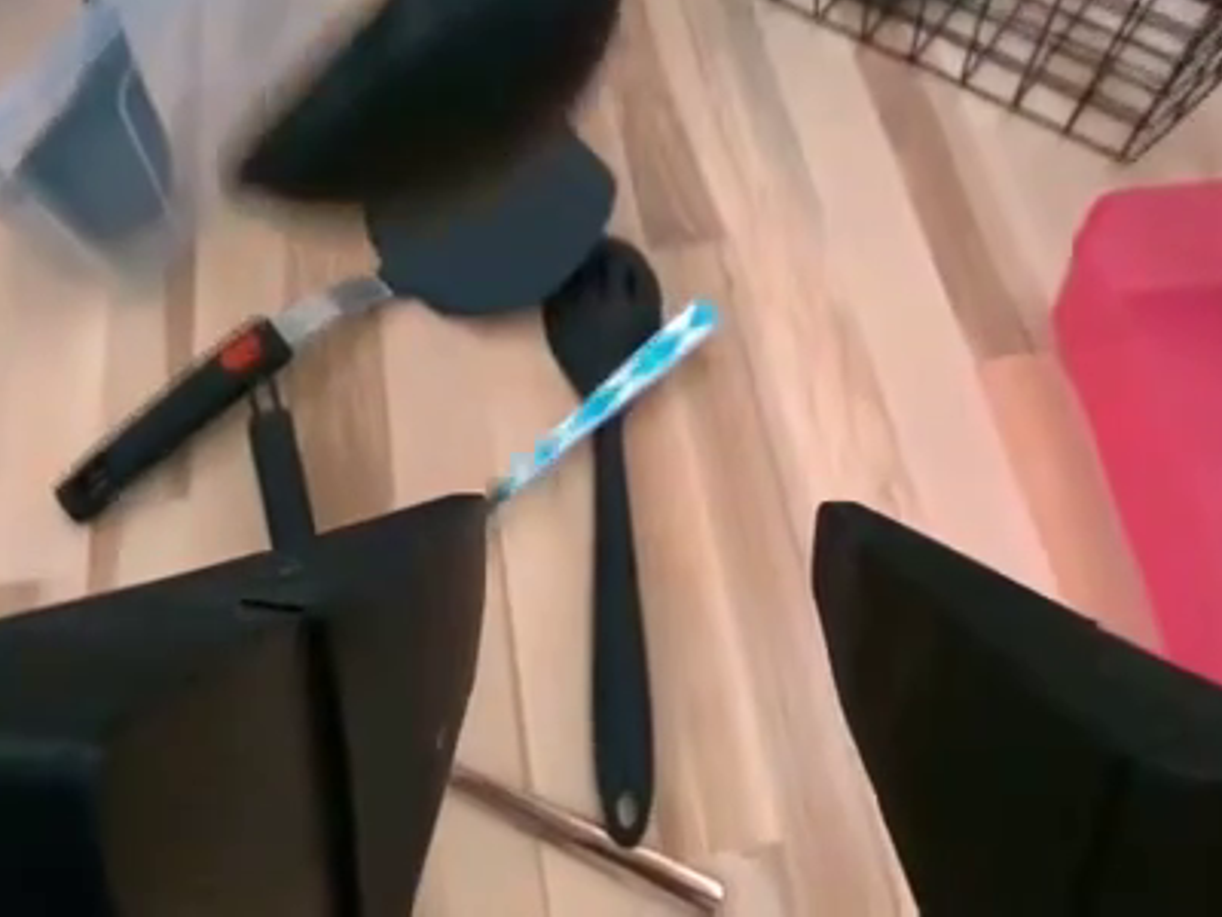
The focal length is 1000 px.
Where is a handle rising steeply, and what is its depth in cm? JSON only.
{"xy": [624, 701], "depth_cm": 37.9}
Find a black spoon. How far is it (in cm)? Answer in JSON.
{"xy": [603, 310], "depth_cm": 45.0}
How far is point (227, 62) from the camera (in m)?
0.467
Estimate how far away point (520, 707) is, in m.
0.387
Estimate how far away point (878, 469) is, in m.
0.423
